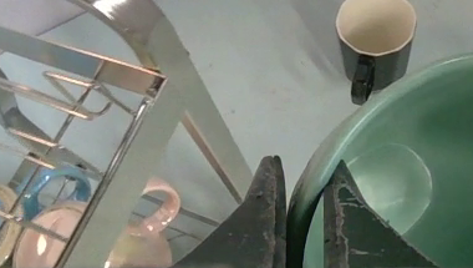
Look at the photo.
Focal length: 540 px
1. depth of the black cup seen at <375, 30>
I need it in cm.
About 55.8 cm
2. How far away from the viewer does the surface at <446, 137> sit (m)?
About 0.158 m
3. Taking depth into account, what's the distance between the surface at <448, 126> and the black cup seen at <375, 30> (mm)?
About 426 mm
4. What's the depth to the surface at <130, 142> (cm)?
About 23.7 cm
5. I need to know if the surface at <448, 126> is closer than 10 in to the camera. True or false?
True
